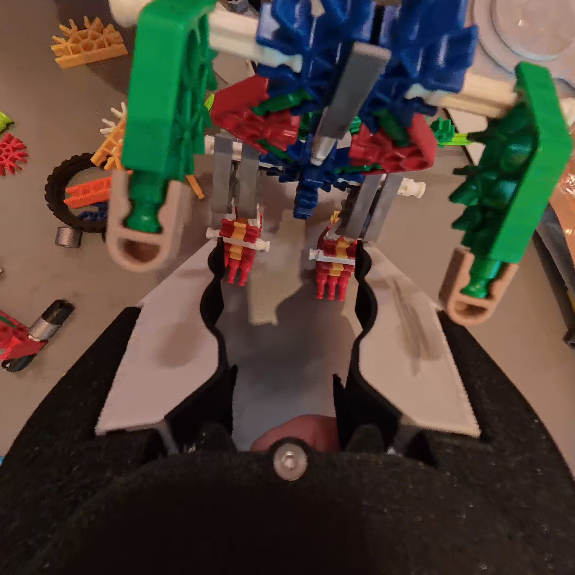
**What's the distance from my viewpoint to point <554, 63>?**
Somewhere near 19.1 cm.

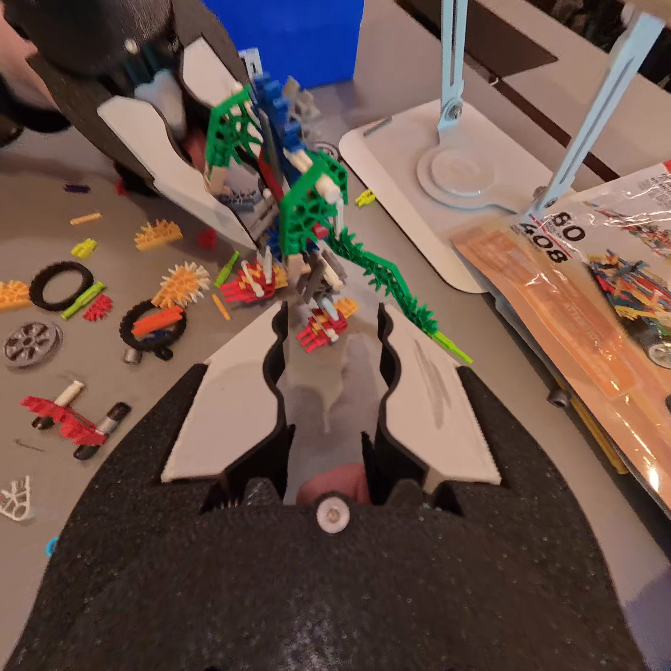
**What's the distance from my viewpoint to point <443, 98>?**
Somewhere near 27.5 cm.

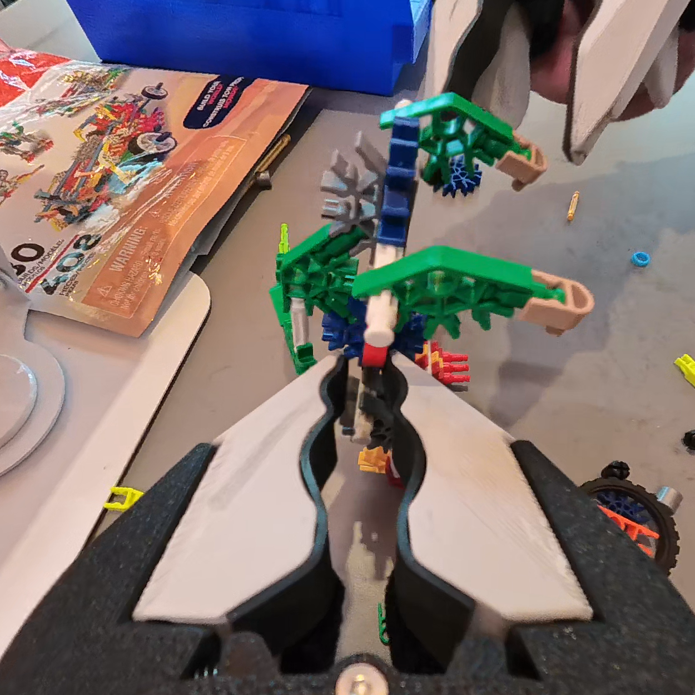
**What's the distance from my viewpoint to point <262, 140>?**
Somewhere near 32.5 cm.

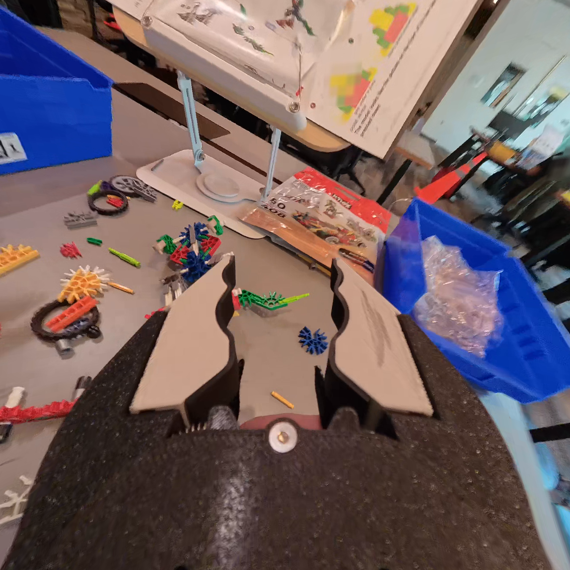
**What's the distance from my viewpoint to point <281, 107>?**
Somewhere near 26.4 cm.

